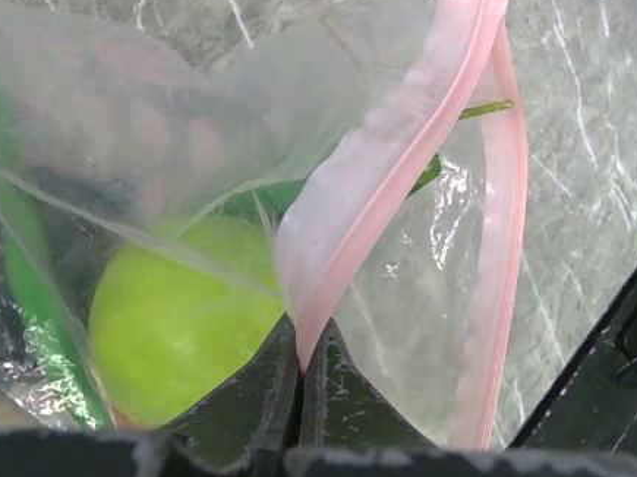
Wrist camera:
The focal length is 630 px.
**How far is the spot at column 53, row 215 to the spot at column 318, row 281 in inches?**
Roughly 10.0 inches

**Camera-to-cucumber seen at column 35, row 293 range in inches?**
Roughly 13.3 inches

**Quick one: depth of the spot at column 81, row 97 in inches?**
Roughly 14.1 inches

